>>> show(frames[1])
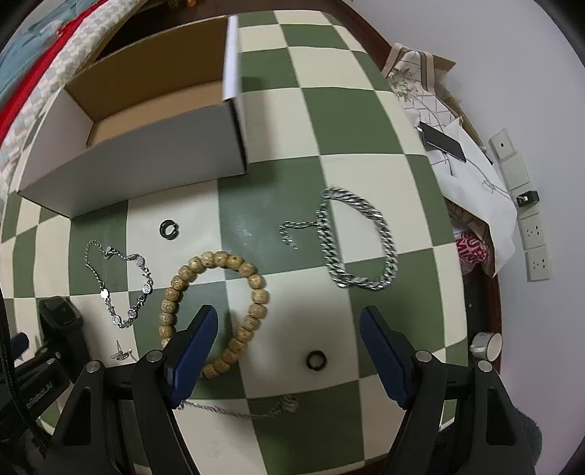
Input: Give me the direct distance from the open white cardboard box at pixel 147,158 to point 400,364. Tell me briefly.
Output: 159 millimetres
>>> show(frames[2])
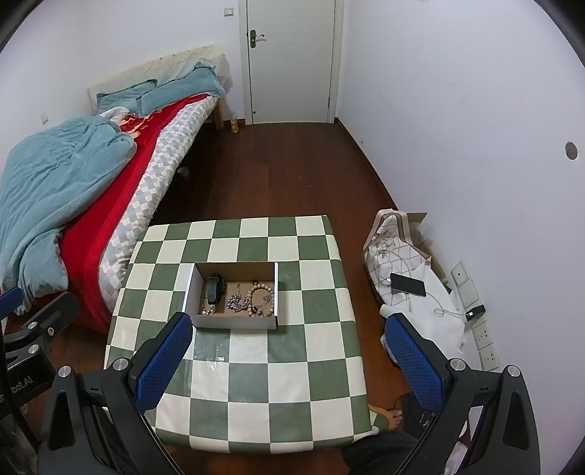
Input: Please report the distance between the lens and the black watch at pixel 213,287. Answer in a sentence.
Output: I'd say 452 millimetres.
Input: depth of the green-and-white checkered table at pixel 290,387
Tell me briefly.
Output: Roughly 368 millimetres from the viewpoint.
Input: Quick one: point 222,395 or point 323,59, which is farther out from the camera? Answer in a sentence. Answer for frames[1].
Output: Point 323,59 is more distant.
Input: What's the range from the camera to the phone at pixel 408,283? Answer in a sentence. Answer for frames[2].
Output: Its depth is about 792 millimetres.
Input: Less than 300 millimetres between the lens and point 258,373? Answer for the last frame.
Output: No
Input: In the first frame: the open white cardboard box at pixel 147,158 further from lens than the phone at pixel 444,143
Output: No
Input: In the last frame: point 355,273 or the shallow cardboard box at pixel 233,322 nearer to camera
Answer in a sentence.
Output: I'd say the shallow cardboard box at pixel 233,322.
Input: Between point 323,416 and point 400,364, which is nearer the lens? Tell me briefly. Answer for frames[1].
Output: Point 400,364, I think.
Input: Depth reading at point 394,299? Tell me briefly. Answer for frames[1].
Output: Roughly 146 millimetres from the viewpoint.
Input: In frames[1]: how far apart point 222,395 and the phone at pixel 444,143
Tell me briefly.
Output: Roughly 676 millimetres in a straight line.
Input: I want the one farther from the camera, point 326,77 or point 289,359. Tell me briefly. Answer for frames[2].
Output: Point 326,77, by depth.
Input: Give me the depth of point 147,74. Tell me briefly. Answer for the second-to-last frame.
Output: Looks like 144 millimetres.
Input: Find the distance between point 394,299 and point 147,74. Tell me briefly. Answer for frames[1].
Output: Looks like 283 millimetres.
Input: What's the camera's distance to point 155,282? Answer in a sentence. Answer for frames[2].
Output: It's roughly 506 millimetres from the lens.
